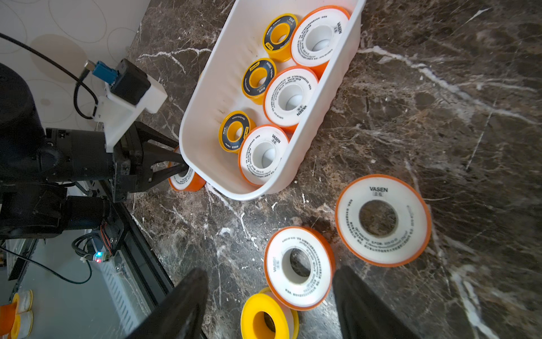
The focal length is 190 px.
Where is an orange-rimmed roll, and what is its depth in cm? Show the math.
Location: (302, 292)
Edge pixels: (264, 268), (335, 268)
Size in the image = 335 − 264 = 71 px
True size ≈ 7.3 cm
Depth = focal length × true size / size in the image = 190 × 7.3 / 71 = 19.5 cm
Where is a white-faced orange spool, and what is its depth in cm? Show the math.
Location: (187, 181)
Edge pixels: (182, 172), (192, 191)
Size in the image = √((192 − 182)² + (191 − 172)²) = 21 px
True size ≈ 3.3 cm
Depth = focal length × true size / size in the image = 190 × 3.3 / 21 = 29.9 cm
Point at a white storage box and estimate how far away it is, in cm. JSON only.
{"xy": [219, 98], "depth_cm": 27.2}
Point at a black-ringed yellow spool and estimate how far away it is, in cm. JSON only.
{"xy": [260, 73], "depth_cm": 26.6}
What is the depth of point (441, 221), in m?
0.163
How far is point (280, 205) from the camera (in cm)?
23.6
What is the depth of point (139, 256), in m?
0.346
